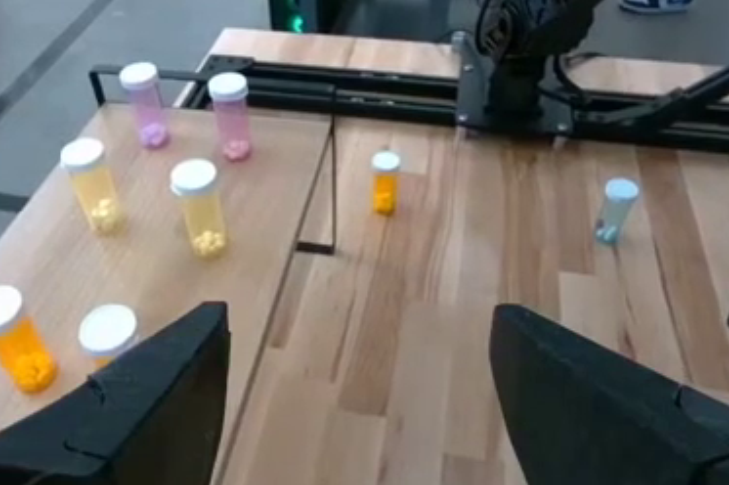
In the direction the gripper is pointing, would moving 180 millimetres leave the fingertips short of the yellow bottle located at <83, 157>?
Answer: Yes
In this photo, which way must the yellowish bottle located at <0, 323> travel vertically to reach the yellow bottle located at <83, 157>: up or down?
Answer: up
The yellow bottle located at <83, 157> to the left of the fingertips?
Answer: Yes
